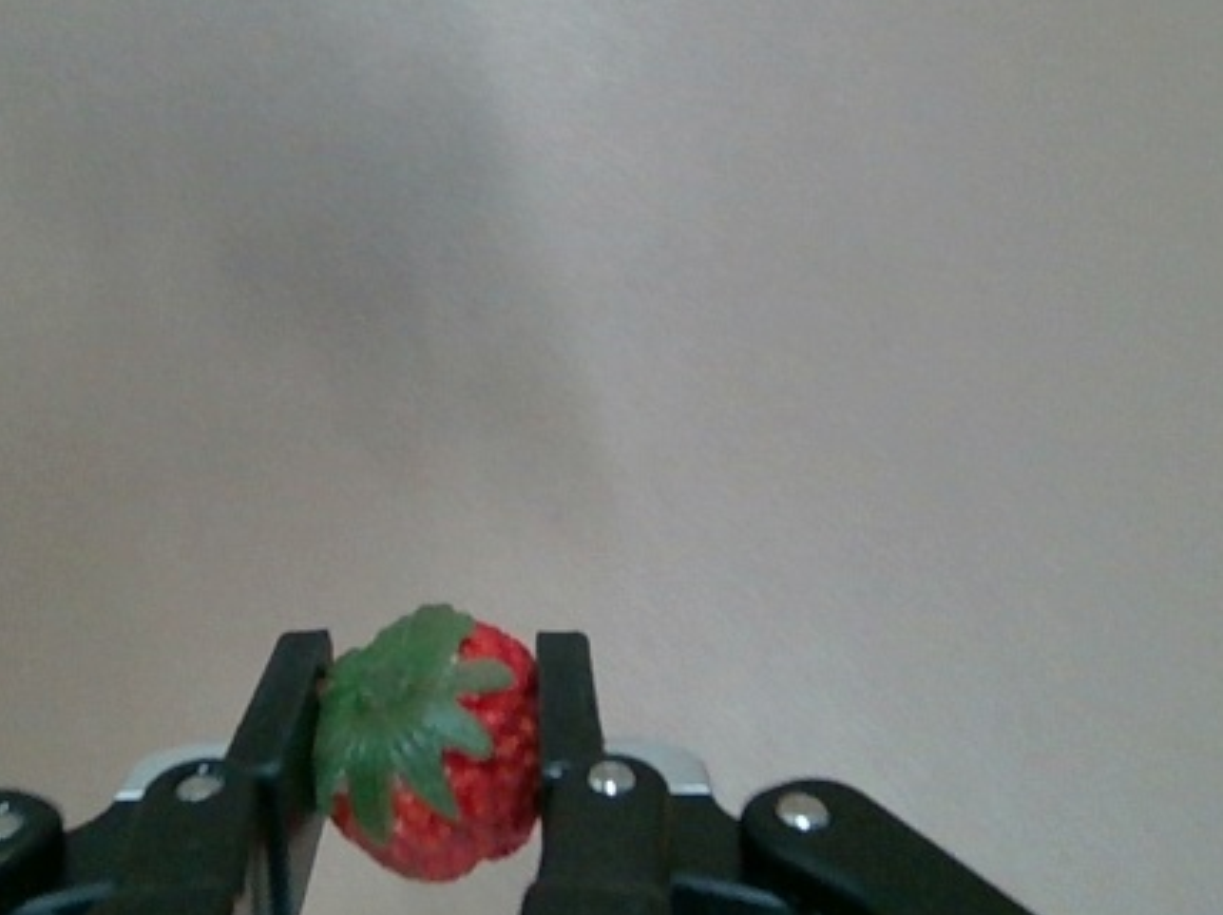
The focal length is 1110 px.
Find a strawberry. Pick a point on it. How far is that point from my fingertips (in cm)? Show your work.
Where the fingertips would meet: pixel (433, 696), depth ≈ 16.4 cm
Strawberry: pixel (429, 742), depth ≈ 13.4 cm
Ahead = object depth − fingertip depth = 13.4 − 16.4 = -3.0 cm
Right of the fingertips ≈ 0.1 cm
Down from the fingertips ≈ -0.5 cm
Total distance = √(ahead² + right² + down²) = √((-3.0)² + 0.1² + (-0.5)²) = 3.0 cm
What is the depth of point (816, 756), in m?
0.261
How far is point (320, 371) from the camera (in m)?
0.280
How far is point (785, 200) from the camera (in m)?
0.281
